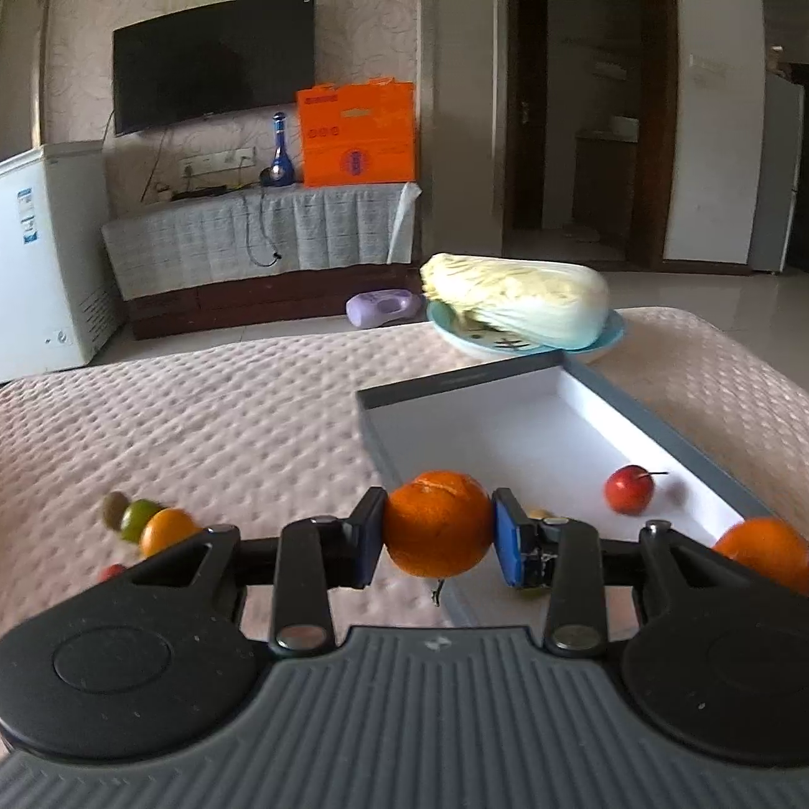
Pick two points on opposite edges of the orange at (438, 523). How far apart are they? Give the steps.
Physical size ≈ 3.5 cm
Opposite edges: (438, 470), (438, 581)
Size in pixels = 581 - 470 = 111 px
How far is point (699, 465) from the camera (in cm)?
25.1
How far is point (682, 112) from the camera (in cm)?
196.1
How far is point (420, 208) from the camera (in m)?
1.947
